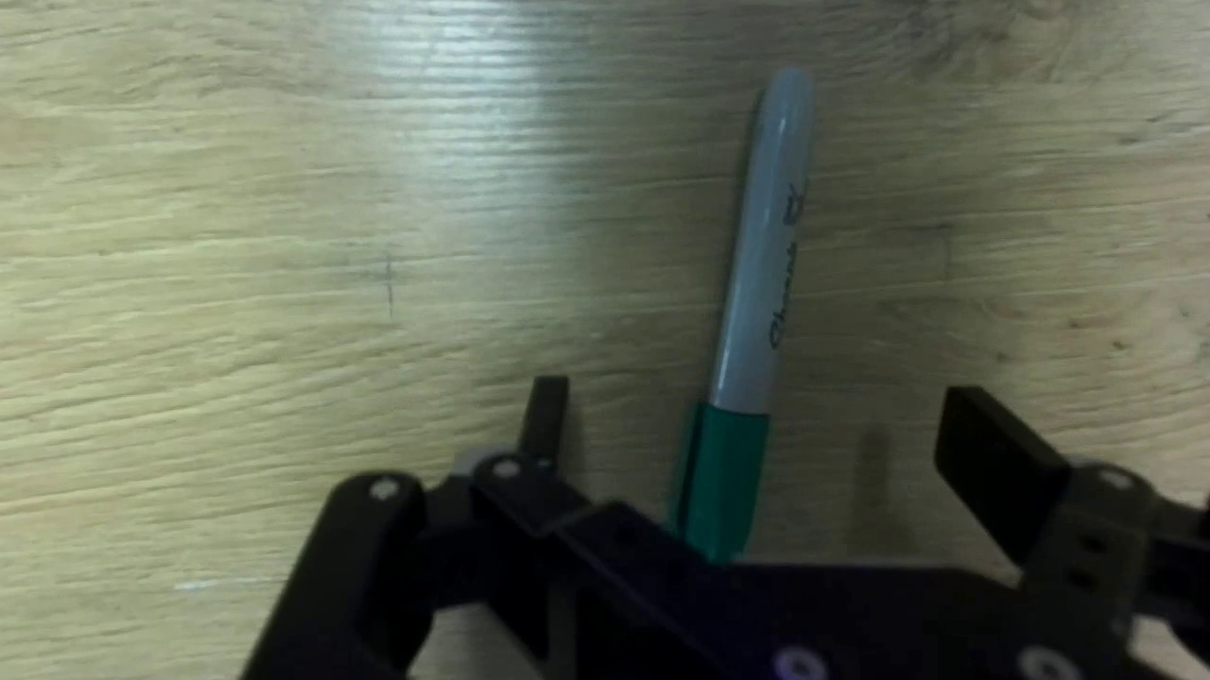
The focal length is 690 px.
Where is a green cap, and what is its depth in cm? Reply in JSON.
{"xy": [733, 468], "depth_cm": 18.3}
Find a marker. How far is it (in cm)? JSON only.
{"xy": [771, 256], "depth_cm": 17.7}
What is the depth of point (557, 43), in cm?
18.4
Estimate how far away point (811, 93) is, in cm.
18.3
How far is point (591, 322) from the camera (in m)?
0.19
